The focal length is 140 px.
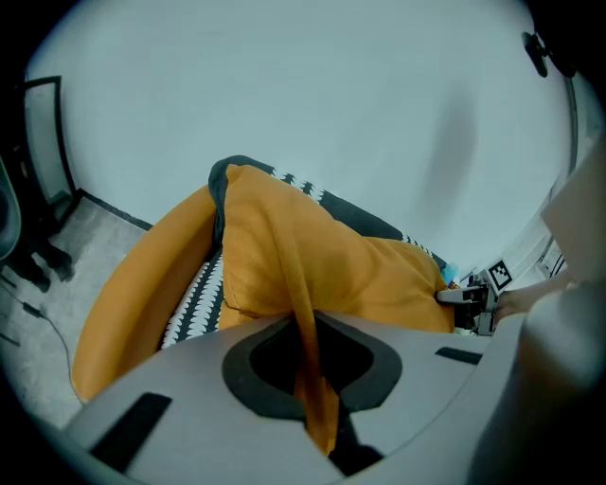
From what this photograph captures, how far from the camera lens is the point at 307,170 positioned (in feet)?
1.445

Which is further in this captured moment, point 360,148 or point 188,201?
point 360,148

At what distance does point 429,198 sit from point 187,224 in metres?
0.838

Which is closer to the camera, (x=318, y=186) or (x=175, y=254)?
(x=175, y=254)

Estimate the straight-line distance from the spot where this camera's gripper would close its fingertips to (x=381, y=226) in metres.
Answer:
0.535

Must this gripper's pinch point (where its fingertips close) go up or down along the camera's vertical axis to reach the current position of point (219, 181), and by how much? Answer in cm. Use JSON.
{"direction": "up", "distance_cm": 23.6}

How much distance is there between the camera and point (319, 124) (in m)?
0.349

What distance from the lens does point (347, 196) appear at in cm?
49.5

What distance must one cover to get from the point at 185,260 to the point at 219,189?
226mm

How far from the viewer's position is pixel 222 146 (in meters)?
0.381

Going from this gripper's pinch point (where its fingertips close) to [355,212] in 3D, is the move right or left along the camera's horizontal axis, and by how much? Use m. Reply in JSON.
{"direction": "right", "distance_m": 0.180}

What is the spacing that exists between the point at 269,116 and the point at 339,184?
0.312 meters

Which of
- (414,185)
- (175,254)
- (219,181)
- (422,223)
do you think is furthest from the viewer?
(422,223)

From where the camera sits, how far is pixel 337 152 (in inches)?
15.74

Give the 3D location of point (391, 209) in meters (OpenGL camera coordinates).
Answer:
(0.354, 0.129, -0.517)

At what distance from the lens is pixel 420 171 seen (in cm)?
40.9

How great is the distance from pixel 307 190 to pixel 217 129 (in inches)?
14.20

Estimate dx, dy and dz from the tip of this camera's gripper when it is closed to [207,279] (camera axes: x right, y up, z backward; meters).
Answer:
(-0.292, -0.060, -0.259)

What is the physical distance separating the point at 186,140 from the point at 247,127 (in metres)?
0.240

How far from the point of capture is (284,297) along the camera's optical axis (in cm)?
9.9

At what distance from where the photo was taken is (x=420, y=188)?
450 mm

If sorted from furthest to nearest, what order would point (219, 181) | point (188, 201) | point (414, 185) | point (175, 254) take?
point (414, 185)
point (219, 181)
point (188, 201)
point (175, 254)

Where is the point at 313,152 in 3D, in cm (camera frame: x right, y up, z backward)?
(3.1, 27.9, -40.6)

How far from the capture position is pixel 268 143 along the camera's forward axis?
386mm

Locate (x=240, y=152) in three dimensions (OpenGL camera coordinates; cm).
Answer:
(-20.5, 29.0, -40.0)

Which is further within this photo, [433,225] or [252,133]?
[433,225]

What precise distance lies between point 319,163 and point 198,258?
1.566 ft
